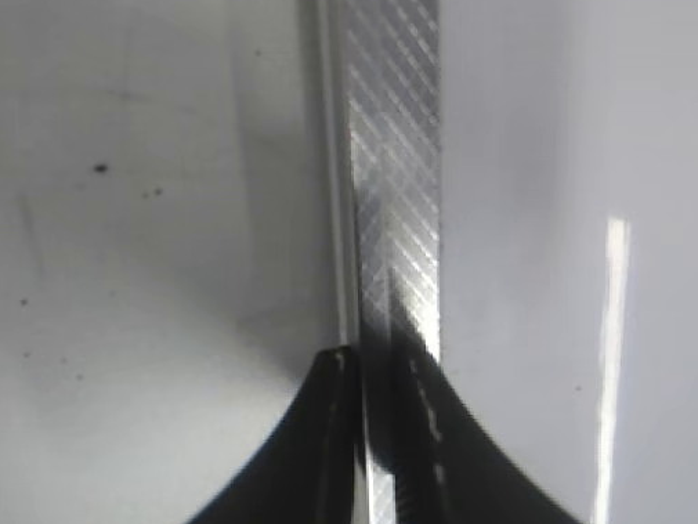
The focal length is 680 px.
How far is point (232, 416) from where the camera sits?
0.14 metres

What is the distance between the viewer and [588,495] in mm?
156

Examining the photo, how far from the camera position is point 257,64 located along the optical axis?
0.11 meters

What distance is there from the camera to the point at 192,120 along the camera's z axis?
11.3 centimetres

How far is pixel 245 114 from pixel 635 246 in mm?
80

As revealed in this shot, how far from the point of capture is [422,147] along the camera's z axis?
4.13 inches

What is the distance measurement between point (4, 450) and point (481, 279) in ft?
0.30

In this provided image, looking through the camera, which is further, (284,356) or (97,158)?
(284,356)

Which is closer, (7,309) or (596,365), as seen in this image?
(7,309)

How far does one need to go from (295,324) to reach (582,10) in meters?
0.08

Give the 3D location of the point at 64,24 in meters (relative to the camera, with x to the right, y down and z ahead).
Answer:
(-0.043, -0.036, 0.103)

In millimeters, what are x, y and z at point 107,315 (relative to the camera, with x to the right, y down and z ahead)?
(-43, 9, 122)

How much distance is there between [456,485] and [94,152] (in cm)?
7.6

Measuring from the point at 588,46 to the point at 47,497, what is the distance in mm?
129

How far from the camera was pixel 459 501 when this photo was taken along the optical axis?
0.247 ft

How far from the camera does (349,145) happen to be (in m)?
0.10

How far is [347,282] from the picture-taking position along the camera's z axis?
115 mm

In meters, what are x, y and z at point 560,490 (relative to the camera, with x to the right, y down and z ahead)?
(0.046, 0.050, 0.153)

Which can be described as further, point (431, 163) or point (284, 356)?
point (284, 356)

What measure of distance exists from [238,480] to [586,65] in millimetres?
89

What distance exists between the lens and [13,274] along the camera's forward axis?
0.12 meters
